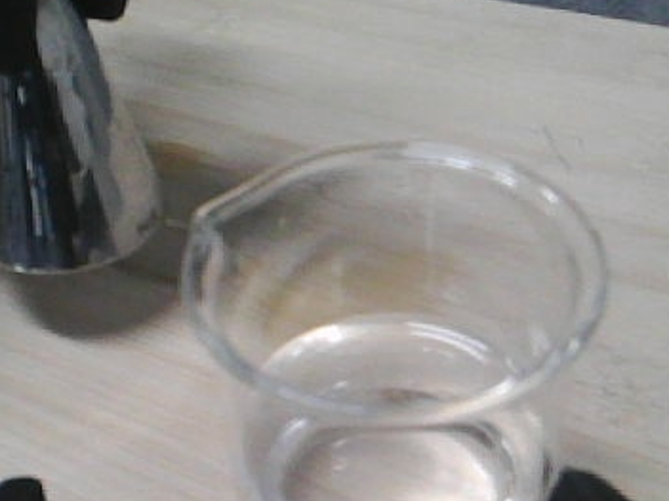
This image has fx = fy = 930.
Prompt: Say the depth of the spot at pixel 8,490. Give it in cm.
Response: 10.6 centimetres.

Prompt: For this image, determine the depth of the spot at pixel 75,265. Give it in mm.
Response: 183 millimetres.

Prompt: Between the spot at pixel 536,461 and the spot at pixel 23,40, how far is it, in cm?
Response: 11.1 centimetres.

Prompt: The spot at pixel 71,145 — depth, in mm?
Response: 174 millimetres.

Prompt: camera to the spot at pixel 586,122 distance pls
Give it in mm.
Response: 242 millimetres.

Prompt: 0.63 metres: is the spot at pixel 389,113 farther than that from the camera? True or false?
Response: False.

